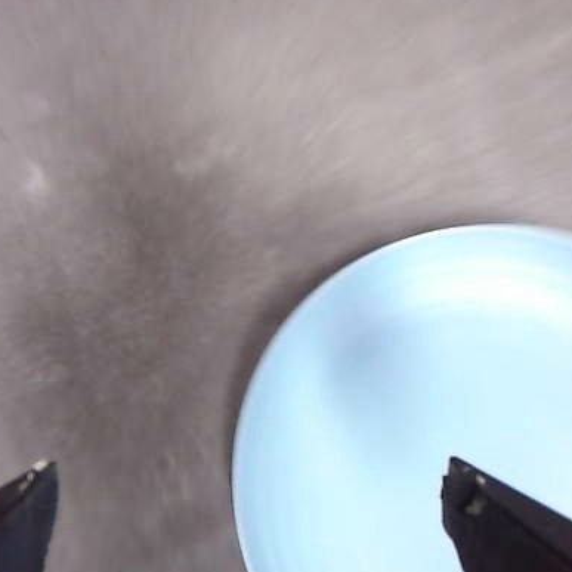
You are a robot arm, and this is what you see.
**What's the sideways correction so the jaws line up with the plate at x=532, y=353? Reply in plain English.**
Around 12 cm right.

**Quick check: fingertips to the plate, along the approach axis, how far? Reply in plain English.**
14 cm.

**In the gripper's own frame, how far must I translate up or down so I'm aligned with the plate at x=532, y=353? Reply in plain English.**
The gripper should go 3 cm down.

